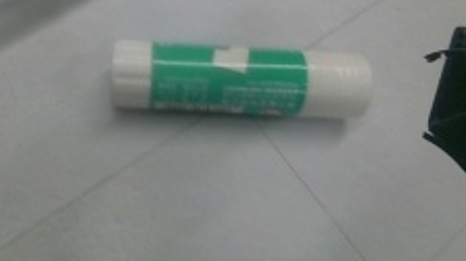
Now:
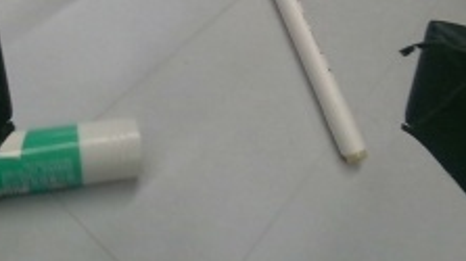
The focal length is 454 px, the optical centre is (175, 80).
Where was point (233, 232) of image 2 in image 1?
[446, 200]
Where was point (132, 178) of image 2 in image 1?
[340, 120]
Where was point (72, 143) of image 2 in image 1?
[300, 66]
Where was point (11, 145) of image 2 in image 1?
[235, 58]
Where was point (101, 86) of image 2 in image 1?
[307, 18]
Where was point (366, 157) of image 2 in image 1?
out of view
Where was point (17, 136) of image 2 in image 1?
[240, 51]
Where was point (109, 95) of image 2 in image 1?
[316, 28]
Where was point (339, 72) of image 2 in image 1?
out of view
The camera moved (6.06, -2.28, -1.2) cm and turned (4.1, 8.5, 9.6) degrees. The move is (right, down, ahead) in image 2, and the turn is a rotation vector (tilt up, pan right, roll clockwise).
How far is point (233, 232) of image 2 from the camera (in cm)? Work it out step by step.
Match in image 1: (446, 200)
Lens distortion: small
Without the rotation = (446, 200) rotated by (-4.1, -8.5, -9.6) degrees = (383, 186)
Disparity in x = 383 - 233 = 150 px
Pixels from centre = 383 - 175 = 208 px
Depth = (focal length * move right - pixels from centre * move ahead) / disparity = (454 * 6.06 - 208 * (-1.2)) / 150 = (2751.24 - (-249.6)) / 150 = 3000.84 / 150 = 20.0 cm
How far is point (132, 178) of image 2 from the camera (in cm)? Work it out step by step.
Match in image 1: (340, 120)
Lens distortion: small
Without the rotation = (340, 120) rotated by (-4.1, -8.5, -9.6) degrees = (275, 129)
Disparity in x = 275 - 132 = 143 px
Pixels from centre = 275 - 175 = 100 px
Depth = (focal length * move right - pixels from centre * move ahead) / disparity = (454 * 6.06 - 100 * (-1.2)) / 143 = (2751.24 - (-120)) / 143 = 2871.24 / 143 = 20.1 cm
